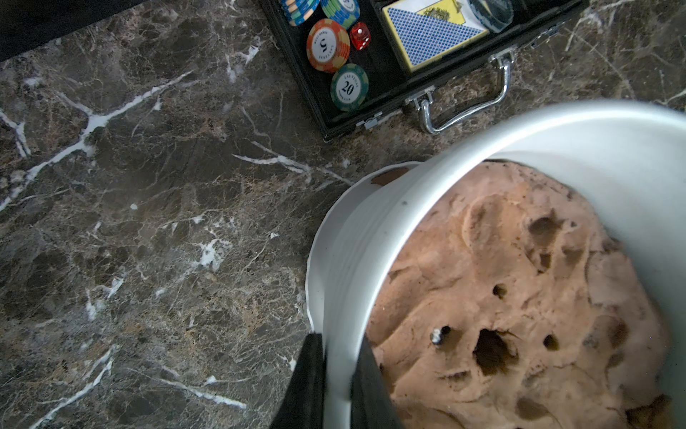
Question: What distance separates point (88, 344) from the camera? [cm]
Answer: 22.5 centimetres

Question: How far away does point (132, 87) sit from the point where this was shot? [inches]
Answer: 9.3 inches

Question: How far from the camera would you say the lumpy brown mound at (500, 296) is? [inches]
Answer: 5.0 inches

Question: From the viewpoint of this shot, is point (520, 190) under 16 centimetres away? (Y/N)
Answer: Y

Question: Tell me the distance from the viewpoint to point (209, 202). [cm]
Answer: 23.7 centimetres

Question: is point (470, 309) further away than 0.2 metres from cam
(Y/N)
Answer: N

